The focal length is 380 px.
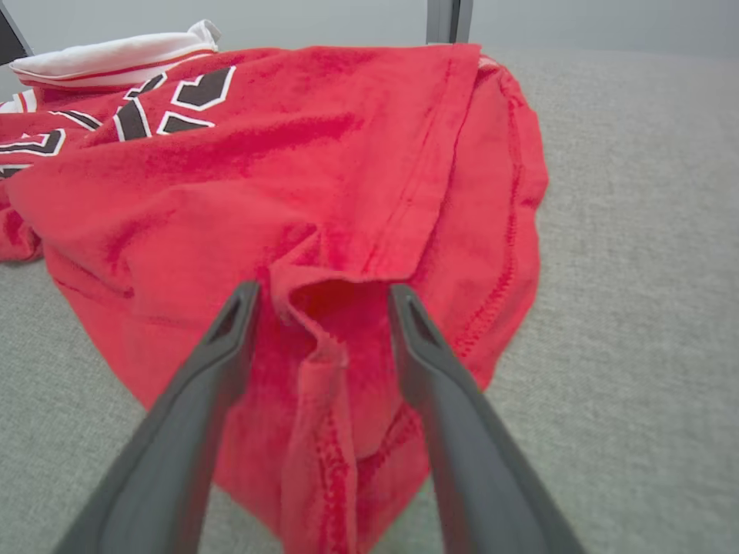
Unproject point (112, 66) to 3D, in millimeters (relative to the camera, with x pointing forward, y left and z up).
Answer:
(262, 196, 162)

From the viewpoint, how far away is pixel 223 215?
0.419 feet

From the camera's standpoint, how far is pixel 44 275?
0.532 feet

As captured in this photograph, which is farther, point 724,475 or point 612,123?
point 612,123

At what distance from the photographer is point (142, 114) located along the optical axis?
193 millimetres

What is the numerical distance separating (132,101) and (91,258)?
0.114 meters

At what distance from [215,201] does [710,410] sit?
0.171 m

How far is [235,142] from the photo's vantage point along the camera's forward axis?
18.3 cm

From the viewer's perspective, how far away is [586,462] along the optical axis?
0.112m

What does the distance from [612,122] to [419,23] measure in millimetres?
489

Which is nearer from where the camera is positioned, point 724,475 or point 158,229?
point 724,475

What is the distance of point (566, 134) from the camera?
21.0 cm

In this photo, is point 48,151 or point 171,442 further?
point 48,151

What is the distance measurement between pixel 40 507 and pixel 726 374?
8.86 inches

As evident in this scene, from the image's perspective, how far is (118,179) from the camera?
0.161 meters

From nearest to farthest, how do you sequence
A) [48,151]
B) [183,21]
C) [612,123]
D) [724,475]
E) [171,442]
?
[171,442], [724,475], [48,151], [612,123], [183,21]

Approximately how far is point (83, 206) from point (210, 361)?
0.127 m

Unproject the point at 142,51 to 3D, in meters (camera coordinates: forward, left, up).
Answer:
(0.260, 0.171, 0.171)

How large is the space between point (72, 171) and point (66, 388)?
3.80 inches

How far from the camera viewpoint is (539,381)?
0.410ft

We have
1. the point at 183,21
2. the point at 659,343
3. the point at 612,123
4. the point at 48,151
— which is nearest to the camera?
the point at 659,343

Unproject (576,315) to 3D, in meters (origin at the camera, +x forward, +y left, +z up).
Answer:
(0.138, -0.071, -0.013)

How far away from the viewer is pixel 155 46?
0.855 ft
